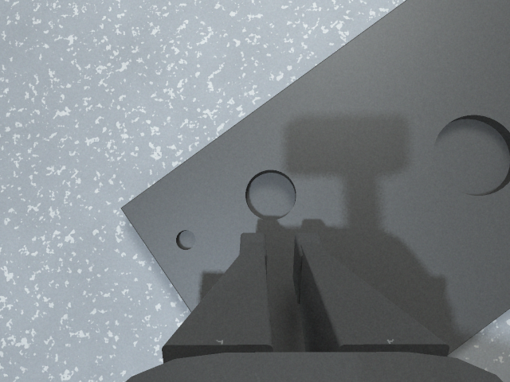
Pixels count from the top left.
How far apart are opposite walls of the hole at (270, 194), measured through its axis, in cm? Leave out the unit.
2
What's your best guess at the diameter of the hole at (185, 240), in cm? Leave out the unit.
1
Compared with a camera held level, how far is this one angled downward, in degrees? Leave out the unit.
83
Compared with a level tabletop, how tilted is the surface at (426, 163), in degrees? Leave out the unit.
0
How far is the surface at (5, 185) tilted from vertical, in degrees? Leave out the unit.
90
